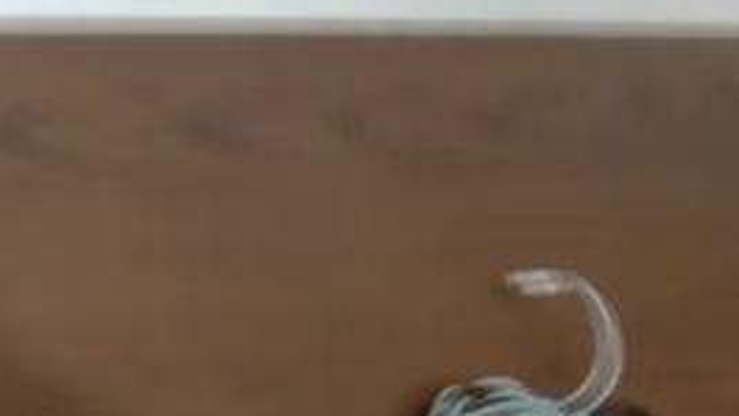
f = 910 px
How far is the surface at (x=573, y=124) from where the picture was taken in cm?
About 64.1 cm
Camera distance of the surface at (x=718, y=199) in cm?
About 62.0 cm
How much distance lies between the surface at (x=140, y=400) and the surface at (x=718, y=199), point to point in cm?
About 41.3 cm
Which one is deeper in the image, the surface at (x=140, y=400) or the surface at (x=542, y=277)?
The surface at (x=542, y=277)
The surface at (x=15, y=82) closer than 100 cm to the lens?
Yes
